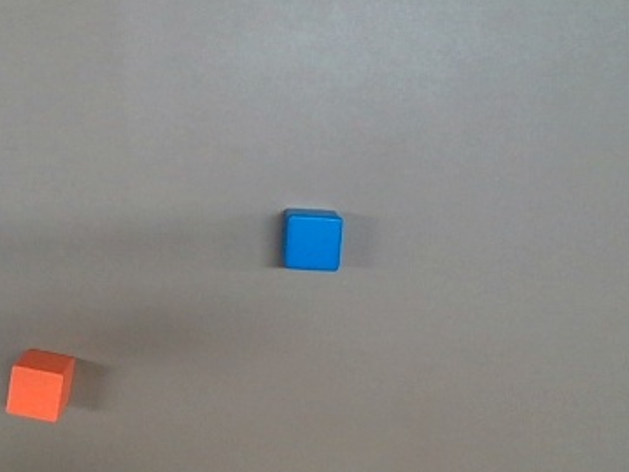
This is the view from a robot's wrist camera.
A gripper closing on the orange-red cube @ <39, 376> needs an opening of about 5.4 cm.
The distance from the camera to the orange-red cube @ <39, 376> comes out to 64.1 cm.
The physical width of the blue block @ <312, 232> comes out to 5.2 cm.
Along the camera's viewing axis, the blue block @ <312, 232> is 61.0 cm out.
